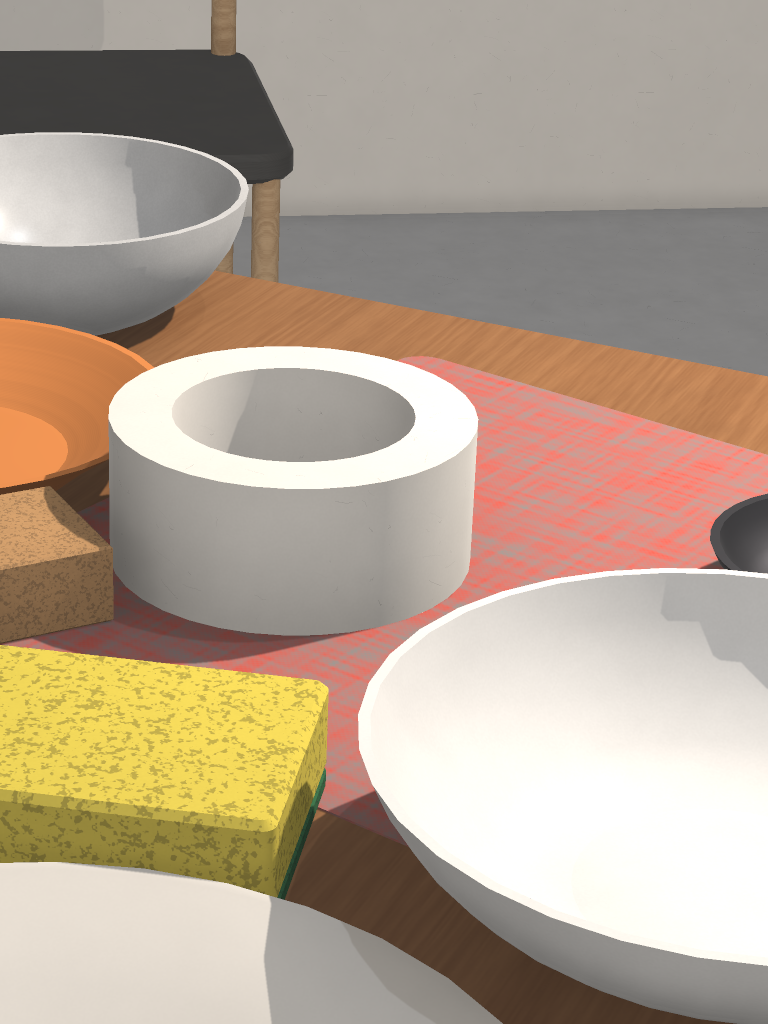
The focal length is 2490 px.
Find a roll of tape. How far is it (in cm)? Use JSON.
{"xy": [291, 516], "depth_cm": 72.7}
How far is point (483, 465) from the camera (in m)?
0.864
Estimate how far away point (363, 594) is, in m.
0.744
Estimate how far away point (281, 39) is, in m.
3.640
